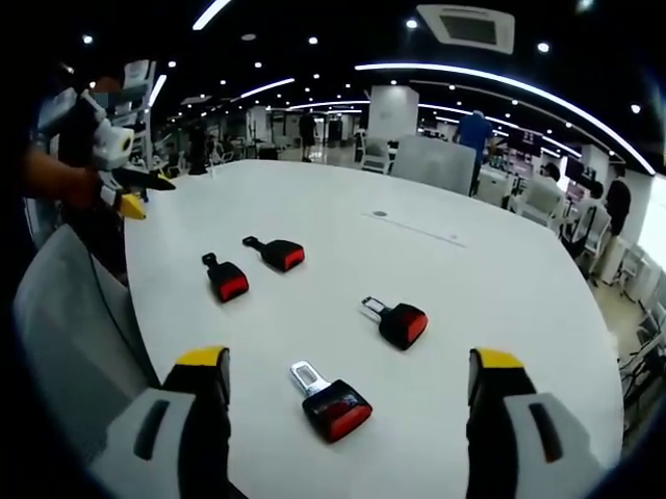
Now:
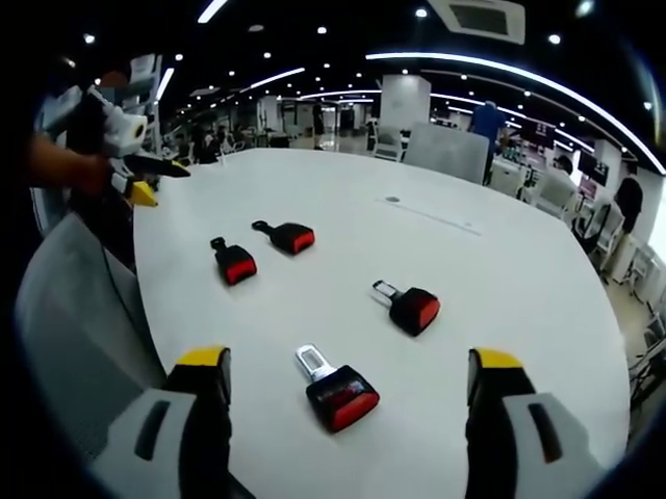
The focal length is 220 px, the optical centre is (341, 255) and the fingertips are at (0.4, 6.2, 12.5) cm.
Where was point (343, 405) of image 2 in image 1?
[339, 417]
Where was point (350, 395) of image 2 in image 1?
[344, 408]
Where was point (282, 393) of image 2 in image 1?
[279, 407]
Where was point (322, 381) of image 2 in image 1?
[316, 395]
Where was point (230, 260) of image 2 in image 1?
[223, 277]
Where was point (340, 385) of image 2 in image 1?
[335, 398]
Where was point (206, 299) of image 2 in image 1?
[199, 316]
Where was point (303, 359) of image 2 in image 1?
[298, 374]
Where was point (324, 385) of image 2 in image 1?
[318, 398]
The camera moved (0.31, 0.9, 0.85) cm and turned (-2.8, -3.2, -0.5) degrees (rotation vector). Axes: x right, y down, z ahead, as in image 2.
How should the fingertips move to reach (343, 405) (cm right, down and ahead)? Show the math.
Match in image 1: (339, 417)
Lens distortion: too large to triangulate
Depth ≈ 14.0 cm
Right of the camera ≈ 0.2 cm
Down from the camera ≈ 11.4 cm
Offset = (right, down, depth) - fingertips = (0.2, 11.4, 14.0) - (0.4, 6.2, 12.5) = (-0.2, 5.2, 1.5) cm
Between the fingers? no
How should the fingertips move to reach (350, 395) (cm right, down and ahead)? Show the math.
Match in image 1: (344, 408)
Lens distortion: too large to triangulate
Depth ≈ 14.7 cm
Right of the camera ≈ 0.7 cm
Down from the camera ≈ 10.9 cm
Offset = (right, down, depth) - fingertips = (0.7, 10.9, 14.7) - (0.4, 6.2, 12.5) = (0.3, 4.7, 2.2) cm
Between the fingers? no
